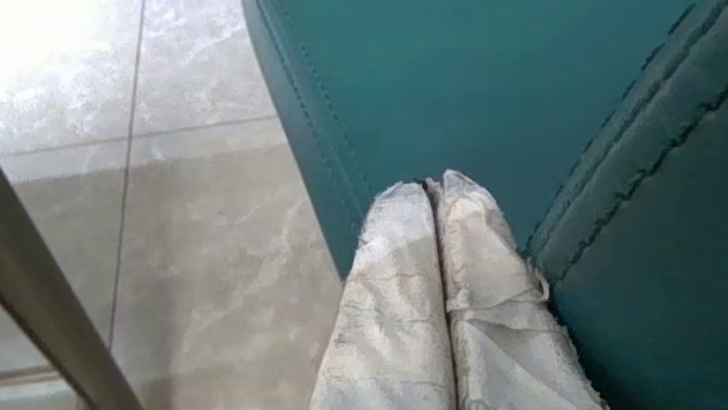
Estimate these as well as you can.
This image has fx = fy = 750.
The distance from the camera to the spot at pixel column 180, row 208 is 110.6 cm.
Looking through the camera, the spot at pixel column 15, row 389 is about 89.1 cm away.
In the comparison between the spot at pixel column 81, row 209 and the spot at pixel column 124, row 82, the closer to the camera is the spot at pixel column 81, row 209.
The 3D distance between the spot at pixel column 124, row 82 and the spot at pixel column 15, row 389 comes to 62.1 cm.
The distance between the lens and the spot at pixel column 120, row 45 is 141.4 cm.
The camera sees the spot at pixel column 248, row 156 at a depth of 118.2 cm.
